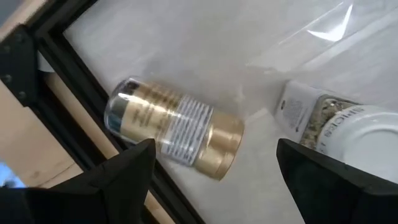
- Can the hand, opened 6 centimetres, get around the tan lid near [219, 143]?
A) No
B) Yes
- B
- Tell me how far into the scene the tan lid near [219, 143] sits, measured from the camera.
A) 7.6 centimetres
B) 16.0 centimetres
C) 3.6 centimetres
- B
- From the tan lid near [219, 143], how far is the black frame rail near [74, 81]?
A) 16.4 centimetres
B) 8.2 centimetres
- A
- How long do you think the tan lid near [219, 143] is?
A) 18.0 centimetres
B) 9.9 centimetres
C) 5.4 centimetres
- C
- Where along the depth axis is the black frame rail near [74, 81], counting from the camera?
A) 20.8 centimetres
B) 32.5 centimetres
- A
